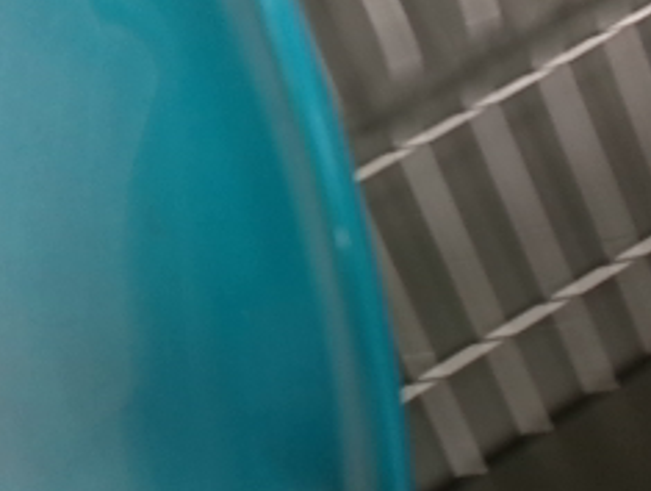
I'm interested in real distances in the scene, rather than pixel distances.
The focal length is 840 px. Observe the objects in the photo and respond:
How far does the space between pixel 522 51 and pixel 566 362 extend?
0.127 m

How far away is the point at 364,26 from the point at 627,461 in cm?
18.2

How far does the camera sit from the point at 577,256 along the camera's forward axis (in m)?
0.348

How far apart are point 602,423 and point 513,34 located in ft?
0.506

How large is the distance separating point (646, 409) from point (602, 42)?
0.476 ft

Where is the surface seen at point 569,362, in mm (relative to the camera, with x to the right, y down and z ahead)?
(100, 48, 347)

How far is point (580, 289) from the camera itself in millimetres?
347

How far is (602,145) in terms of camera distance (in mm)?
348

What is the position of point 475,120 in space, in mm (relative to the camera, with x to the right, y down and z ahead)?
(59, -49, 334)

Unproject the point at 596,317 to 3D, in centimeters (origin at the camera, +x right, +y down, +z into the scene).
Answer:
(11.2, 3.0, 34.9)

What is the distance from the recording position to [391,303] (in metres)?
0.333

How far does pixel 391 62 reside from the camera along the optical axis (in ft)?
1.075

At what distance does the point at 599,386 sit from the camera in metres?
0.348

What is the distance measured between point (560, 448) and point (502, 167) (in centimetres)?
11.0

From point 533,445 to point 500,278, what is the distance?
6.6cm

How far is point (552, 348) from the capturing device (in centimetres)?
34.6

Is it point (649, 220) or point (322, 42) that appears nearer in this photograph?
point (322, 42)

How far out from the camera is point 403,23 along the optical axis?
1.074 feet

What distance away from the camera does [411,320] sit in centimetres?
33.5
